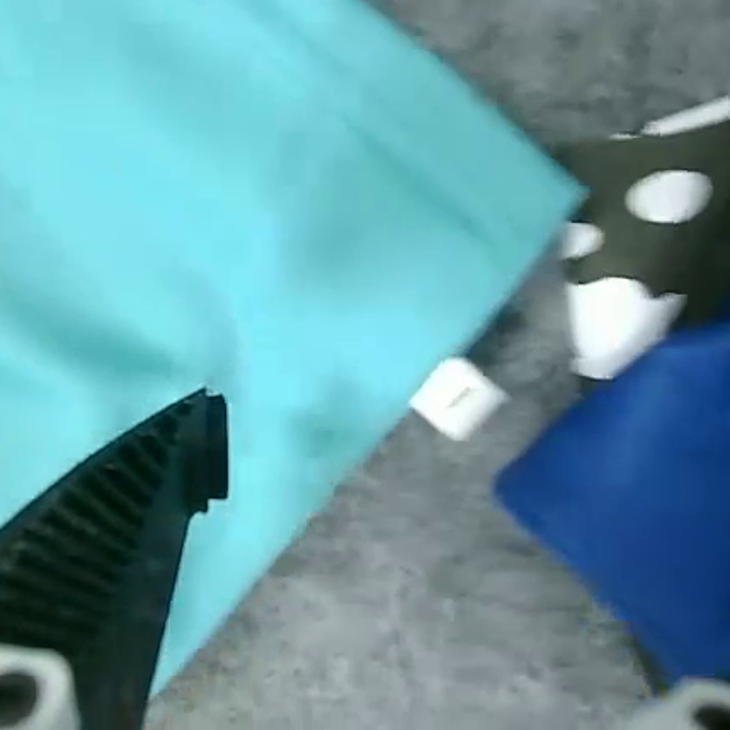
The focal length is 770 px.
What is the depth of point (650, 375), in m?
0.131
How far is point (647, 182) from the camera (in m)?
0.136
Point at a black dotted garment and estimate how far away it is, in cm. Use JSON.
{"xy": [695, 196], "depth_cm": 13.5}
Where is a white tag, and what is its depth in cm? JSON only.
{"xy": [458, 397], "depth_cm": 17.0}
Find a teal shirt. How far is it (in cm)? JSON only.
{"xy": [41, 186], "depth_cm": 16.1}
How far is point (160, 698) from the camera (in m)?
0.210
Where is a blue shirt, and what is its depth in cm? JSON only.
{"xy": [688, 490], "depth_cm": 13.0}
